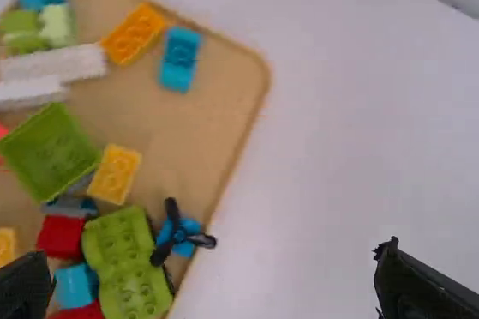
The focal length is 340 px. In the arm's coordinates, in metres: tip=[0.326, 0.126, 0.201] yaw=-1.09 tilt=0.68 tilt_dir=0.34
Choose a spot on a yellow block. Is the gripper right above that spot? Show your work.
Yellow block: at (115, 174)
Going straight down, the gripper lands at: (187, 235)
Error right in the picture ≈ -0.065 m
Error up in the picture ≈ 0.053 m
Picture right, in the arm's axes = (cos(yaw), sin(yaw)) = (cos(-1.09), sin(-1.09)) = (0.462, -0.887)
Picture up, in the arm's axes = (-sin(yaw), cos(yaw)) = (0.887, 0.462)
Move = error right * picture right + error up * picture up = -0.065 * (0.462, -0.887) + 0.053 * (0.887, 0.462) = (0.017, 0.082) m
Goal = tip + move = (0.326, 0.126) + (0.017, 0.082) = (0.343, 0.208) m
Length of the move = sqrt(0.017^2 + 0.082^2) = 0.084 m
Lined up (within 0.02 m)? 0.084 >= 0.02, so no
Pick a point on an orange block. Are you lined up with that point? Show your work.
Orange block: at (134, 33)
Going straight down, the gripper lands at: (187, 235)
Error right in the picture ≈ -0.054 m
Error up in the picture ≈ 0.190 m
Picture right, in the arm's axes = (cos(yaw), sin(yaw)) = (cos(-1.09), sin(-1.09)) = (0.462, -0.887)
Picture up, in the arm's axes = (-sin(yaw), cos(yaw)) = (0.887, 0.462)
Move = error right * picture right + error up * picture up = -0.054 * (0.462, -0.887) + 0.190 * (0.887, 0.462) = (0.144, 0.136) m
Goal = tip + move = (0.326, 0.126) + (0.144, 0.136) = (0.470, 0.262) m
Length of the move = sqrt(0.144^2 + 0.136^2) = 0.198 m
Lined up (within 0.02 m)? 0.198 >= 0.02, so no
